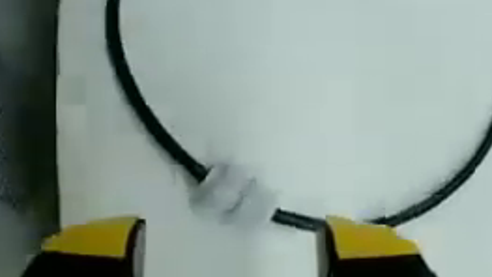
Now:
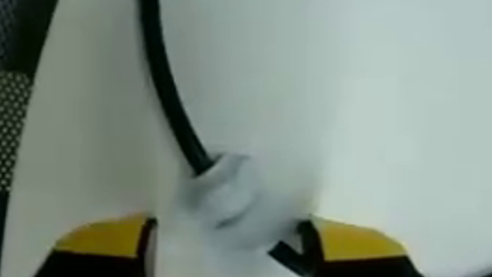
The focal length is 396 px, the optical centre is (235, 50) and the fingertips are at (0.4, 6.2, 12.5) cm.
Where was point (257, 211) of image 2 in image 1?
[244, 193]
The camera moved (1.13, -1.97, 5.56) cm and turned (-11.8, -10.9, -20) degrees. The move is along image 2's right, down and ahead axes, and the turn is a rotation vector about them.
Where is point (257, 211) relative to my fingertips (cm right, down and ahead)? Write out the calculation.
Match in image 1: (244, 193)
Lens distortion: small
Without the rotation = (244, 193) rotated by (11.8, 10.9, 20) degrees = (283, 116)
Shift in y = 116 − 211 = -95 px
Pixels from centre = 116 − 50 = 66 px
Depth = (focal length × move down − pixels from centre × move ahead) ÷ shift = (396 × (-1.97) − 66 × 5.56) ÷ (-95) = (-780.12 − 366.96) ÷ (-95) = -1147.08 ÷ (-95) = 12.1 cm
Right of the camera ≈ 0.7 cm
Down from the camera ≈ 5.3 cm
From the fingertips = (right, down, depth) − fingertips = (0.7, 5.3, 12.1) − (0.4, 6.2, 12.5) = (0.3, -0.9, -0.4) cm
Would closing now pinch that exact spot? yes
